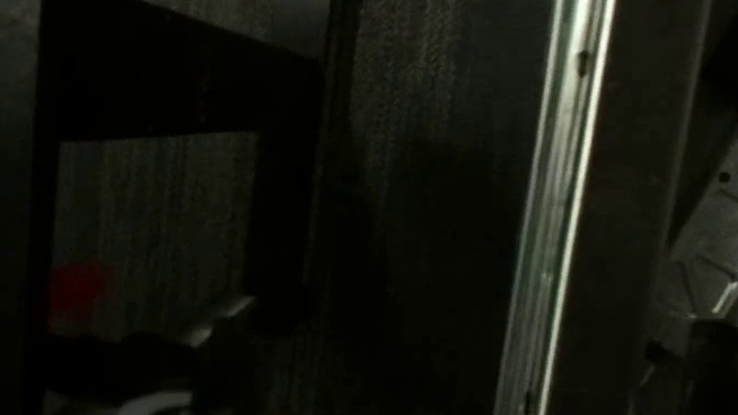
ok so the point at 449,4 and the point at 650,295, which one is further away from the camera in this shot The point at 449,4
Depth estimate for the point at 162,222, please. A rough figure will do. 1079 mm
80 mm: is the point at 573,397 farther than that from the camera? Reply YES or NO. YES
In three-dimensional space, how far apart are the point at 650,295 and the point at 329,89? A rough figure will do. 886 mm
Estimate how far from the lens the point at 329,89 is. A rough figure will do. 1021 mm
